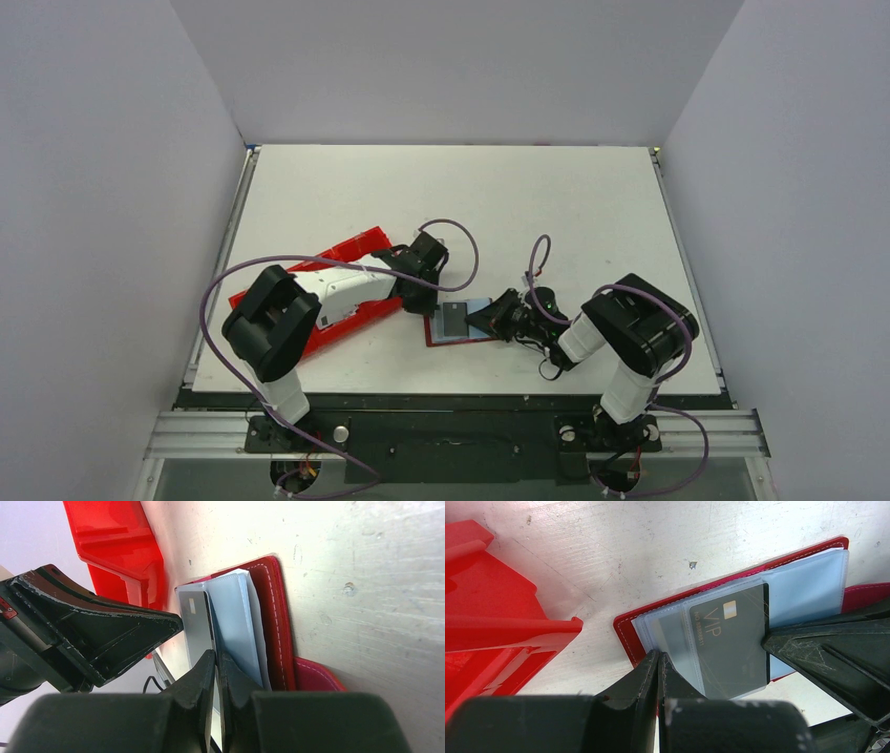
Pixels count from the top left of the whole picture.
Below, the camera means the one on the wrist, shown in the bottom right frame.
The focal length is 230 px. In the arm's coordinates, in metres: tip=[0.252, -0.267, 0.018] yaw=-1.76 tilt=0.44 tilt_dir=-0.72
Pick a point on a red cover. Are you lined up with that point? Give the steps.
Red cover: at (626, 642)
Spot straight below the gripper: (655, 647)
Offset right in the picture: about -0.020 m
Offset up in the picture: about 0.007 m
Picture right, in the arm's axes = (cos(yaw), sin(yaw)) = (cos(-1.76), sin(-1.76)) = (-0.188, -0.982)
Picture up, in the arm's axes = (-sin(yaw), cos(yaw)) = (0.982, -0.188)
Move = offset right * picture right + offset up * picture up = -0.020 * (-0.188, -0.982) + 0.007 * (0.982, -0.188) = (0.011, 0.018) m
Target = tip + move = (0.252, -0.267) + (0.011, 0.018) = (0.263, -0.249) m
Distance to move = sqrt(0.011^2 + 0.018^2) = 0.021 m
Lined up (within 0.02 m)? 0.021 >= 0.02, so no
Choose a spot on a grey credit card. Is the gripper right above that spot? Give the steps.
Grey credit card: at (730, 645)
Spot straight below the gripper: (655, 647)
Offset right in the picture: about 0.052 m
Offset up in the picture: about 0.000 m
Picture right, in the arm's axes = (cos(yaw), sin(yaw)) = (cos(-1.76), sin(-1.76)) = (-0.188, -0.982)
Picture up, in the arm's axes = (-sin(yaw), cos(yaw)) = (0.982, -0.188)
Move = offset right * picture right + offset up * picture up = 0.052 * (-0.188, -0.982) + 0.000 * (0.982, -0.188) = (-0.010, -0.051) m
Target = tip + move = (0.252, -0.267) + (-0.010, -0.051) = (0.242, -0.318) m
Distance to move = sqrt((-0.010)^2 + (-0.051)^2) = 0.052 m
Lined up (within 0.02 m)? 0.052 >= 0.02, so no
